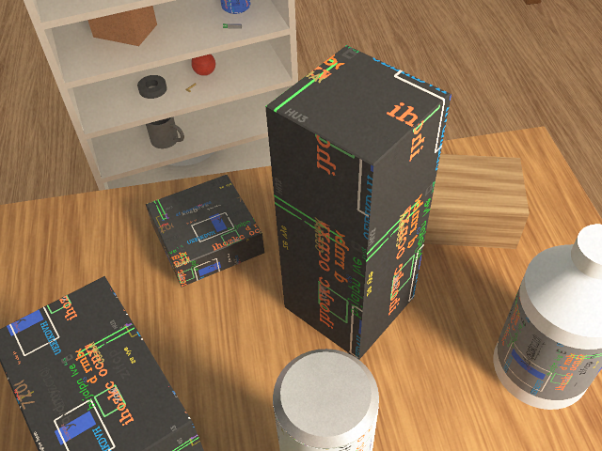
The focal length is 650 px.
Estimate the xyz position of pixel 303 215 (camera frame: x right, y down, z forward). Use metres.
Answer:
(0.001, -0.006, 0.402)

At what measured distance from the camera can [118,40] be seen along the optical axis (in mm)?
1522

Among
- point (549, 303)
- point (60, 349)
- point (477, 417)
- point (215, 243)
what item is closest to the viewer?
point (60, 349)

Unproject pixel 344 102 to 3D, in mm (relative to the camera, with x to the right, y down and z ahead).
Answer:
(24, -67, 354)

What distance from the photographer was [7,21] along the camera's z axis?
7.990 ft

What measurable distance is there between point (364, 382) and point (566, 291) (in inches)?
5.45

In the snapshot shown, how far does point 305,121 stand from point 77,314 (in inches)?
5.97

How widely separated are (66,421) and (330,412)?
12.1 centimetres

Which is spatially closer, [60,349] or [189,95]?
[60,349]

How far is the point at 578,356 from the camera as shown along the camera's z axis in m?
0.393

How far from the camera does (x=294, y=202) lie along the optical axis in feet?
1.309

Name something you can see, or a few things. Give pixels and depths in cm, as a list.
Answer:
- bottle (567, 318): 37.7 cm
- box (205, 229): 52.9 cm

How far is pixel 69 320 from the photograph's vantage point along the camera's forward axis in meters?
0.323

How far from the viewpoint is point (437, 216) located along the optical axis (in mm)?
520

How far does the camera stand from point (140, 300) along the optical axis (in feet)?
1.710

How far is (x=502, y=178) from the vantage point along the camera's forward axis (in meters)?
0.531

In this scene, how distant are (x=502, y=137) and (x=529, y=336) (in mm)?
274

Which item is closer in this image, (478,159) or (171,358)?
(171,358)
